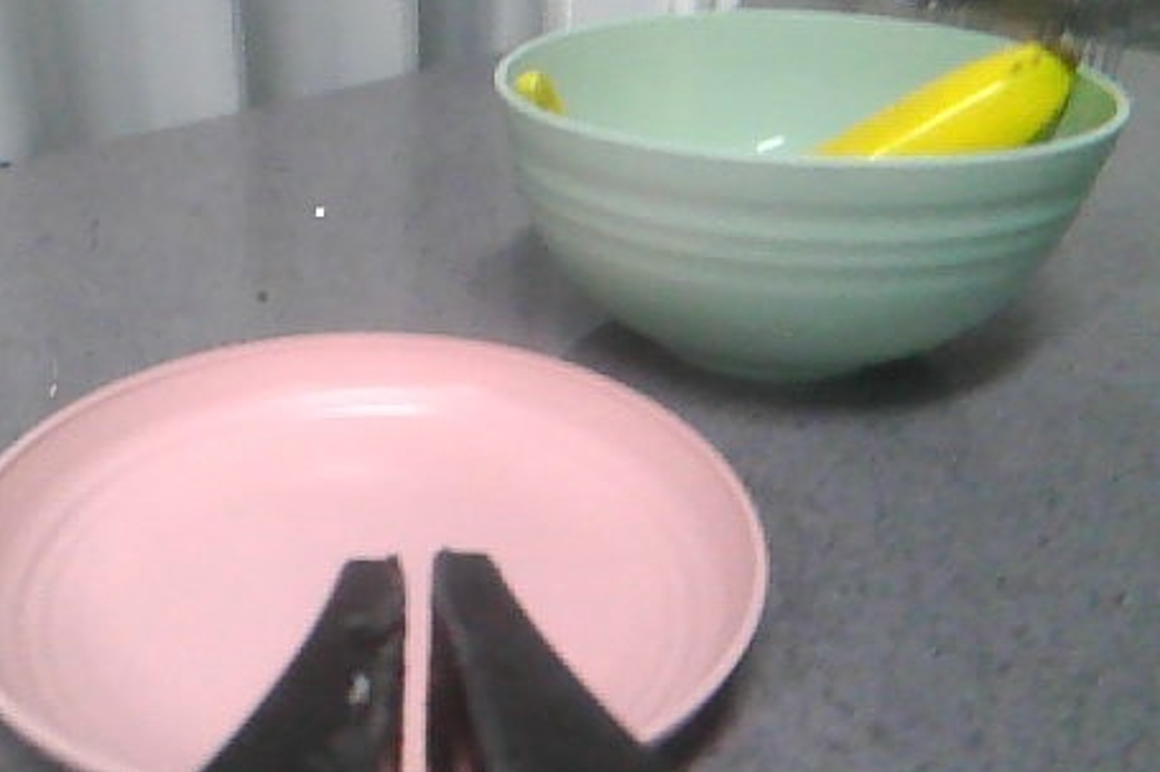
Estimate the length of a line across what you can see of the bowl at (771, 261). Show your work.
Actual size ≈ 16.7 cm
Edges: (526, 196), (1084, 196)
Apparent size = 1084 - 526 = 558 px
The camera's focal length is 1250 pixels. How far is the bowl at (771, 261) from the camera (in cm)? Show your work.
Depth = focal length * actual size / apparent size = 1250 * 16.7 / 558 = 37.4 cm
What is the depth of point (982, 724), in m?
0.287
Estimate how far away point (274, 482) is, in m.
0.367
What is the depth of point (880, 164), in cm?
34.0
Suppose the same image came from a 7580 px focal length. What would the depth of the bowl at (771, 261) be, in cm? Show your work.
Depth = focal length * actual size / apparent size = 7580 * 16.7 / 558 = 226.9 cm
